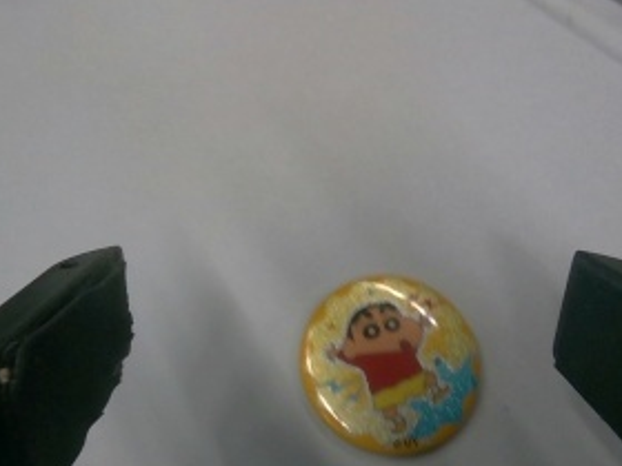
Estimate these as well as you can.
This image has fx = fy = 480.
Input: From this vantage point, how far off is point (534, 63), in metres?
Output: 0.171 metres
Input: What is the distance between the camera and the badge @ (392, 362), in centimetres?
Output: 11.9 centimetres
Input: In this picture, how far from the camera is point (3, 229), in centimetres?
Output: 14.9 centimetres
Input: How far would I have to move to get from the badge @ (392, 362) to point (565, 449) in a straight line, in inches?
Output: 1.7 inches
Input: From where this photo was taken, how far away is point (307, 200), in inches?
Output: 5.8 inches
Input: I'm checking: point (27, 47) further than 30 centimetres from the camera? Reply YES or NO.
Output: NO
